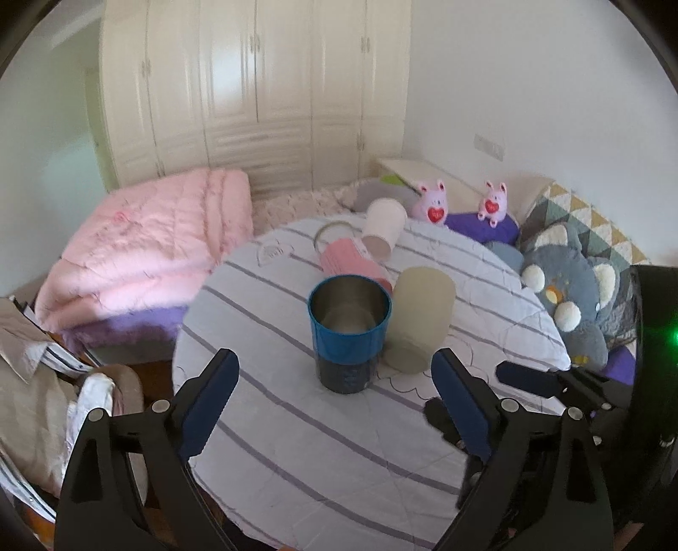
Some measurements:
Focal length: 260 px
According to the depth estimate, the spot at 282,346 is 280 millimeters from the camera.
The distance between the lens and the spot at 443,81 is 1227 millimeters.
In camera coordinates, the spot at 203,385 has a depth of 79 millimeters.
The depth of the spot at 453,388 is 84 millimeters.
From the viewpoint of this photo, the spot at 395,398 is 235 millimeters away.
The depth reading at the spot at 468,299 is 340 millimeters.
